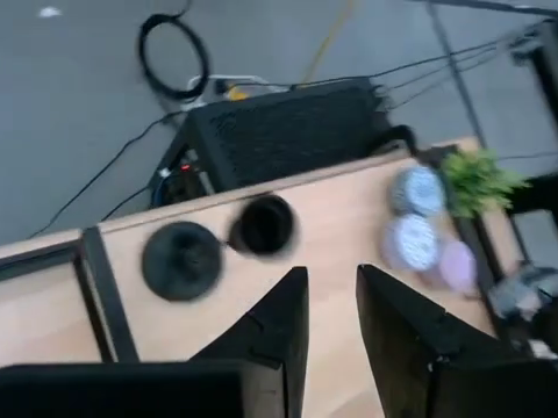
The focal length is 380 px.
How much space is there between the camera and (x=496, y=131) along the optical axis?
2.010 m

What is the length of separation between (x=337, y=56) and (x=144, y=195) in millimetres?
1083

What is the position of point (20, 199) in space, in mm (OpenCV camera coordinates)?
(-731, -28, 1088)

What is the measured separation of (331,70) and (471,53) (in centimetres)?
100.9

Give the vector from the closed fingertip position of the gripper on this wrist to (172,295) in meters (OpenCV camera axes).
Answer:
(-0.100, 0.050, 0.197)

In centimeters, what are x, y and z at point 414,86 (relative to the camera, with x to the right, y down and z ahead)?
(68.2, -61.6, 186.0)

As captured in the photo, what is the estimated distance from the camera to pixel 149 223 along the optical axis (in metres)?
0.316

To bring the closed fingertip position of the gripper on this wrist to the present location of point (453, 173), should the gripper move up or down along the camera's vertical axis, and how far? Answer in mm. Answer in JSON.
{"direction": "up", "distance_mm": 75}

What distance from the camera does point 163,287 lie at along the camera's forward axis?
0.303 metres

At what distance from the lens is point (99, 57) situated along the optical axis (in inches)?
49.88

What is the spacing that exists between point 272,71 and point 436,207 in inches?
49.39

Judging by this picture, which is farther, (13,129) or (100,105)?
(100,105)

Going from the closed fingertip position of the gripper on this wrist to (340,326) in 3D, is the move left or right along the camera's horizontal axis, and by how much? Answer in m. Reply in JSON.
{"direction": "right", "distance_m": 0.048}

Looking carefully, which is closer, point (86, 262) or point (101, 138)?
point (86, 262)

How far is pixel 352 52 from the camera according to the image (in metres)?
1.779

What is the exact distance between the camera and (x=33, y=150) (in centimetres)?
112.7

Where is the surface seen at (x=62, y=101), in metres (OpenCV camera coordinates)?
(-0.670, -0.333, 1.189)

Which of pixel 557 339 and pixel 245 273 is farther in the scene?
pixel 557 339

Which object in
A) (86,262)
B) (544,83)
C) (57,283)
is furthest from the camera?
(544,83)

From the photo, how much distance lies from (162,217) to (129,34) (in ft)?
4.100

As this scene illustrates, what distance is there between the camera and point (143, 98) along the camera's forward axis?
1302mm

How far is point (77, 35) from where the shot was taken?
1.249m

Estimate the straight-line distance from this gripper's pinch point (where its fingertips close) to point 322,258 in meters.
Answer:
0.283

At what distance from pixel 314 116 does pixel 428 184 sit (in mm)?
480

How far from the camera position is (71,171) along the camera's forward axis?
1160mm

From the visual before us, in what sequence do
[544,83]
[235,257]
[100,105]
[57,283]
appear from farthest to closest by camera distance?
1. [100,105]
2. [544,83]
3. [57,283]
4. [235,257]

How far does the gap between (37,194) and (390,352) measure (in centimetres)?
125.8
